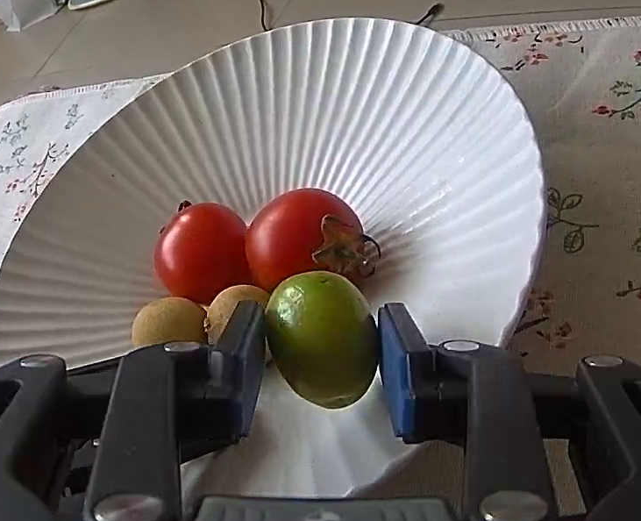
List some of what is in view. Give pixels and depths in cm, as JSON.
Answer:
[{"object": "green lime", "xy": [323, 339], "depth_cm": 12.7}]

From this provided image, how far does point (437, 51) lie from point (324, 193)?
66mm

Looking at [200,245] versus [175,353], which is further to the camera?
[200,245]

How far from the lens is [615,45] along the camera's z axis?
239 mm

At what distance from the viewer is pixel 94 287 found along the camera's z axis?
24.4cm

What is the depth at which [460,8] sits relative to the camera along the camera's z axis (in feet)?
2.729

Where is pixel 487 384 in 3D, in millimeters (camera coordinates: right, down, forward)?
(23, 17, 87)

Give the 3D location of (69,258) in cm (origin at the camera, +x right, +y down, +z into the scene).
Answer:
(-10.1, 0.1, 25.0)

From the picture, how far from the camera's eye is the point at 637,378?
0.084 m

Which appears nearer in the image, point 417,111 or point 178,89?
point 417,111

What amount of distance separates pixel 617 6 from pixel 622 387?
792mm

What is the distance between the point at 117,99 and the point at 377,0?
2.148 feet

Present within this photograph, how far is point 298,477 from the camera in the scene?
15.5 centimetres

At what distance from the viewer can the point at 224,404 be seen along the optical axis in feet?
0.320

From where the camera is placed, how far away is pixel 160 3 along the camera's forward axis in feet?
3.878

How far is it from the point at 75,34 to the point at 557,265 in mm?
1306

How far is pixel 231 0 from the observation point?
3.520 ft

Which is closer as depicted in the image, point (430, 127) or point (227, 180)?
point (430, 127)
